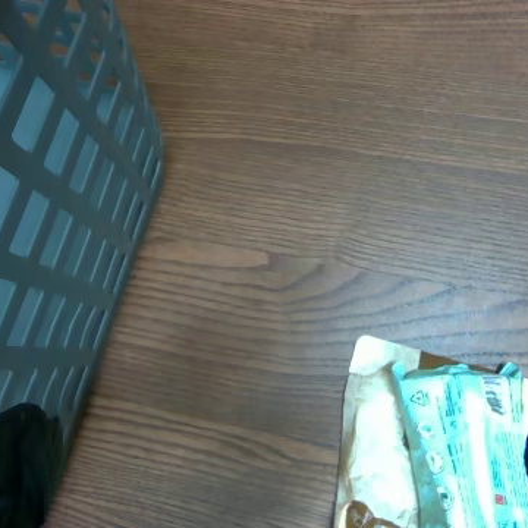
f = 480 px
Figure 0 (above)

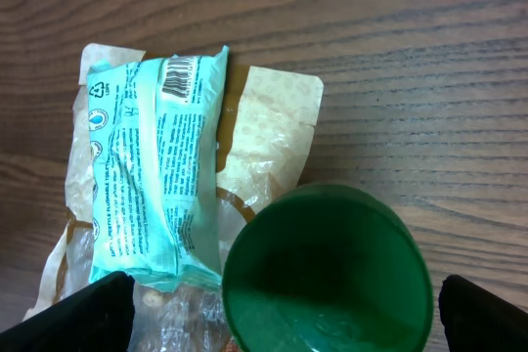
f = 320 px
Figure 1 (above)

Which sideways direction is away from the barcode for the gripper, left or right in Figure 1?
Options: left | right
right
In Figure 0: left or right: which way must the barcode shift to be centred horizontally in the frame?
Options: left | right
left
